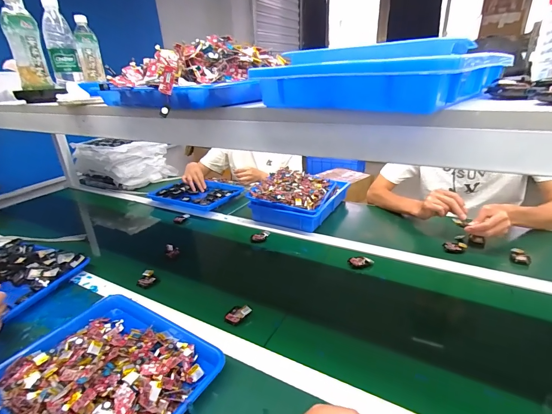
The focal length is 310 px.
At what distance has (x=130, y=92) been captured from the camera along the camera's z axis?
399mm

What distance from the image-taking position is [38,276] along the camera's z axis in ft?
2.356

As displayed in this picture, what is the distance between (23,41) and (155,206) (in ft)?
2.153

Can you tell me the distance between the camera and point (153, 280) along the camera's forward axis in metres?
0.726

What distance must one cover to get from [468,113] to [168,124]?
380 mm

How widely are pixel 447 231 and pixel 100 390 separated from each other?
101.6 centimetres

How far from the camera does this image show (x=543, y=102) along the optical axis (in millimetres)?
285

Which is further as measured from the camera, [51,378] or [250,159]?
[250,159]

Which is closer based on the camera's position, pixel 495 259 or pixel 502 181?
pixel 495 259

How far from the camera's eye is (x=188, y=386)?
474mm

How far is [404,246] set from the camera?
935mm

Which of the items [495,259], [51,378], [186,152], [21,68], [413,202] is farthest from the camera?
[186,152]

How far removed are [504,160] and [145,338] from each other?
57.2 centimetres

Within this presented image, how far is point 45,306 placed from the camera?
0.658 meters

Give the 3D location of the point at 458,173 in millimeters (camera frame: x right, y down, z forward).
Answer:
(580, -105, 987)

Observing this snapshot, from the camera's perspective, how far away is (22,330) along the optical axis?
59.6 cm

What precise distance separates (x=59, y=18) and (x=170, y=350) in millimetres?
784

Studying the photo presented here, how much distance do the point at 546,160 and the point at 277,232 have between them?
70.9cm

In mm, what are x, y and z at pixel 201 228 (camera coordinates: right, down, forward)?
(-258, 73, 1045)

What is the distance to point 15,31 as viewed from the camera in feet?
1.948

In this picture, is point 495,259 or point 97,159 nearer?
point 495,259

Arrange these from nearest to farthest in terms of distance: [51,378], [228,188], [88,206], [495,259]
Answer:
[51,378] → [495,259] → [228,188] → [88,206]

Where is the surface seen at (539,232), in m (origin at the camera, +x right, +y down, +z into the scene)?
(0.718, 0.069, 0.851)
